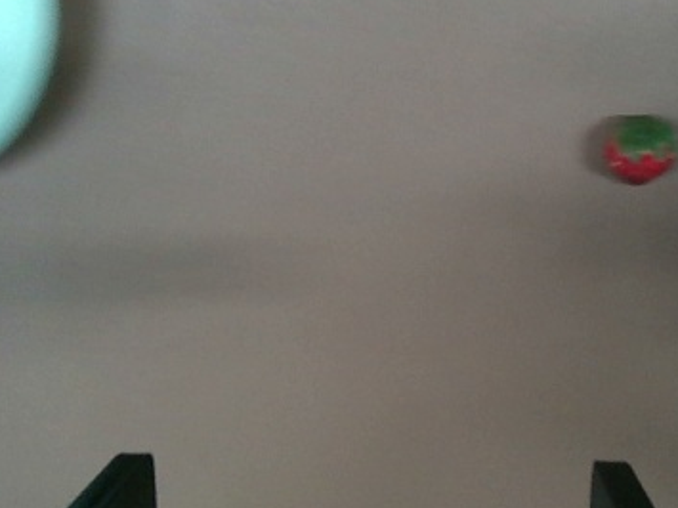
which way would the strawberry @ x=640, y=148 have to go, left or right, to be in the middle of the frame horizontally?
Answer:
Left.
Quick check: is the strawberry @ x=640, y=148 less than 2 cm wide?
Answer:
No.
